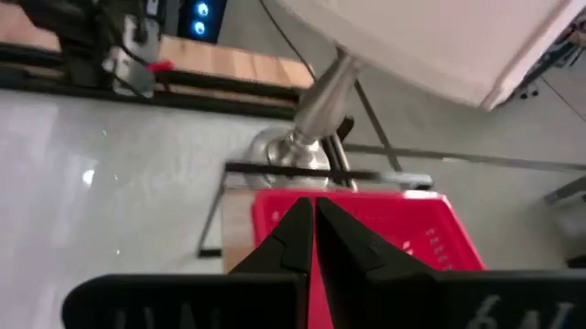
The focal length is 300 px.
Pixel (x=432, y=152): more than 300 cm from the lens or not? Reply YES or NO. NO
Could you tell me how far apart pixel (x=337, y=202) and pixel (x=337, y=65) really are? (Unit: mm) They're about 165 mm apart.
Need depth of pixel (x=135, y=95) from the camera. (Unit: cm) Depth: 42.1 cm.
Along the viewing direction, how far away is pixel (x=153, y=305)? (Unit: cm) Depth: 3.6 cm.
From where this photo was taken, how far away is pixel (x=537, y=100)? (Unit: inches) I'd estimate 124.4 in.
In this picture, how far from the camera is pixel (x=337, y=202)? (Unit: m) Looks like 0.207 m.
